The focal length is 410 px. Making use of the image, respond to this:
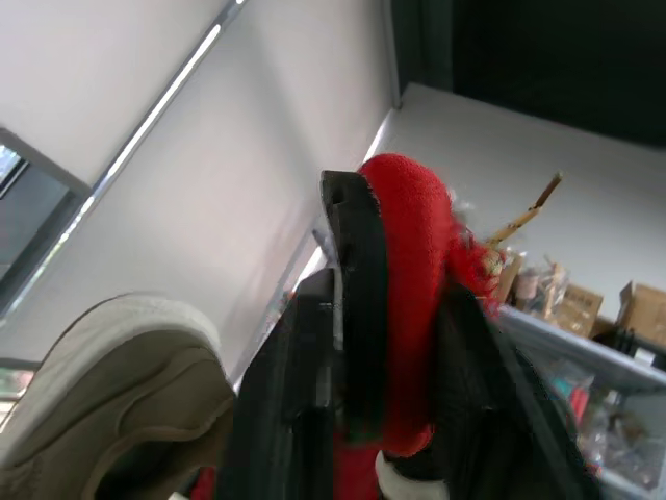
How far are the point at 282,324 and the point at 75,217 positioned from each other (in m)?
1.078

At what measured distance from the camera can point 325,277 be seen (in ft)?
0.296

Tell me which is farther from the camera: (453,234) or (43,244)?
(43,244)

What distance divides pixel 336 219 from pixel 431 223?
0.019 metres

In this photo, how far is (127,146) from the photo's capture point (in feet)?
3.385

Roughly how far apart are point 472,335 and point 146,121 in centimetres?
116.9

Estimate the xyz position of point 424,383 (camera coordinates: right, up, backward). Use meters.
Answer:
(0.017, -0.026, -0.079)

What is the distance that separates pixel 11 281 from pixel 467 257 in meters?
1.021

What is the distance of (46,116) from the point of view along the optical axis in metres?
0.838

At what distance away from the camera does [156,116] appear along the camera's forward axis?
1.074 m

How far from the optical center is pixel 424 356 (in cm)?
7.8

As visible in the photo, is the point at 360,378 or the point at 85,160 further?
the point at 85,160

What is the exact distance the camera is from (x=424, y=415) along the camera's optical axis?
8.0 cm

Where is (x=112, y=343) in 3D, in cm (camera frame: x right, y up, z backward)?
(-11.7, -5.0, -21.3)

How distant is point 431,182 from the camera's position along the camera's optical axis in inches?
3.54

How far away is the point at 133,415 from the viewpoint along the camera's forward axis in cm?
17.6

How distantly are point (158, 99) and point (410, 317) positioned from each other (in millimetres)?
1180

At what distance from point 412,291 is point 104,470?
0.557 feet

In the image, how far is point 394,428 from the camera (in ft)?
0.263

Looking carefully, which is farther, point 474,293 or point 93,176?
point 93,176

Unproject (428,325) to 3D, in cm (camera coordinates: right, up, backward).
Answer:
(1.8, -1.5, -7.8)
